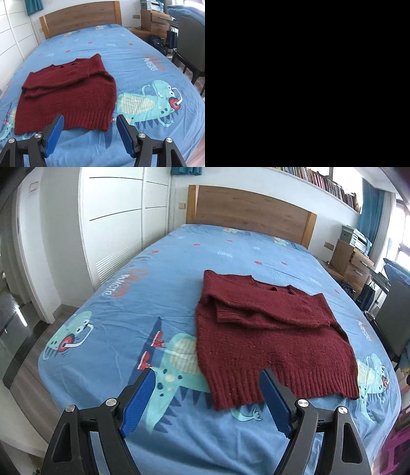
(1) between the bed sheet seen at (148, 52) and the surface at (146, 67) which is further from camera
Solution: bed sheet seen at (148, 52)
(2) The surface at (112, 43) and the surface at (164, 115): which one is nearer to the camera?
Solution: surface at (164, 115)
(3) Between the surface at (159, 30) and the bed sheet seen at (148, 52), what's the distance? Give it in meters. Digits only.
Solution: 1.264
